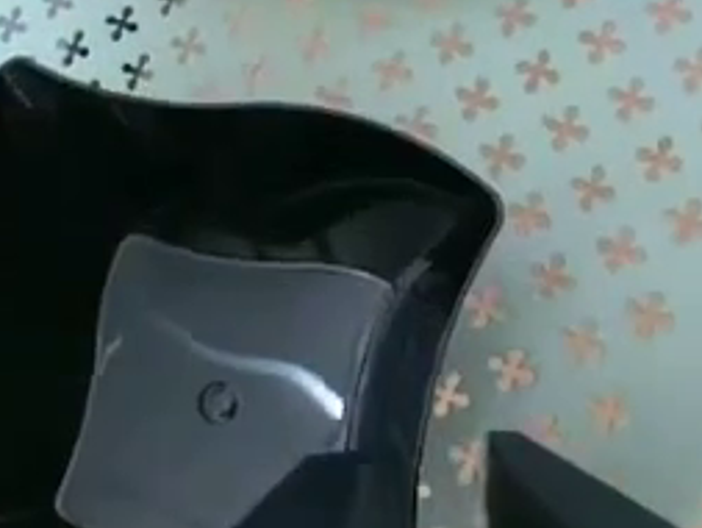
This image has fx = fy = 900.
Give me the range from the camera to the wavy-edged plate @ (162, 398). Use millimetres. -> around 157 millimetres
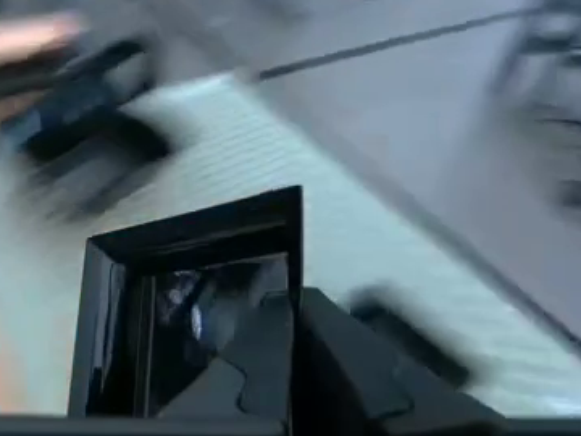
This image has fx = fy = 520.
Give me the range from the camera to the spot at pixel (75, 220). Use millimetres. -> around 271 millimetres
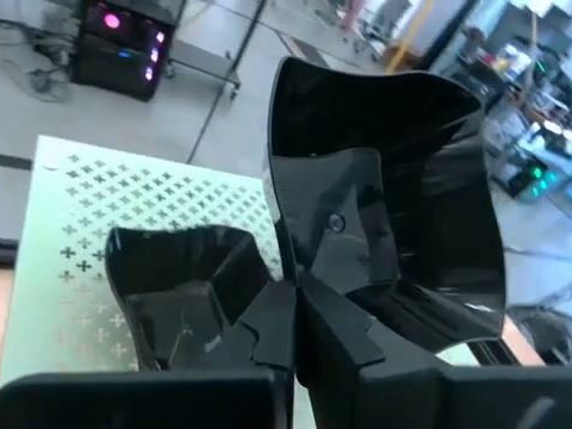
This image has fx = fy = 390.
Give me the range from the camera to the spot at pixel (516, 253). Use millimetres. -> around 3307 millimetres
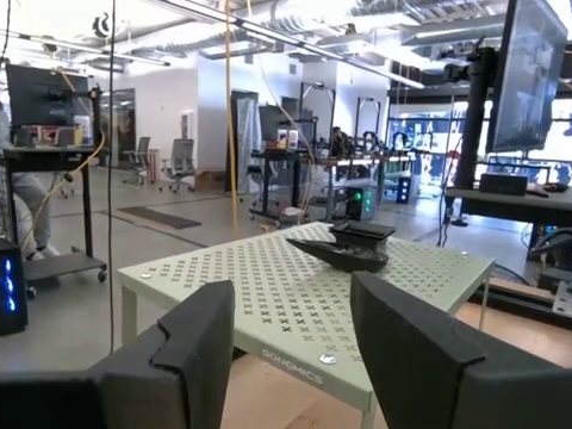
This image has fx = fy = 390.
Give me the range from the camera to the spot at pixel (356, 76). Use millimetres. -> around 4946 millimetres
